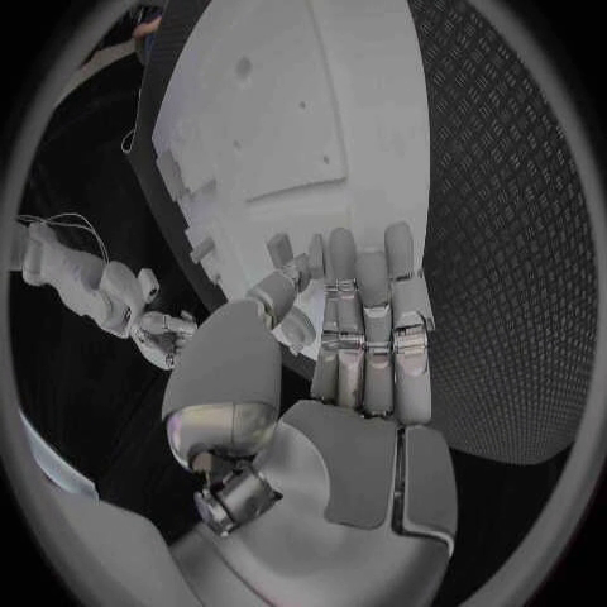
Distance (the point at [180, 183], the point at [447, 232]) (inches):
12.1
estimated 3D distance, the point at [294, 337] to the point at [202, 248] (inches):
6.6
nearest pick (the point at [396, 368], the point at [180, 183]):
point at [396, 368]
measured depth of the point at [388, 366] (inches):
3.2
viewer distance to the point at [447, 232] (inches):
3.4
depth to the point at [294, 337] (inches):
9.6
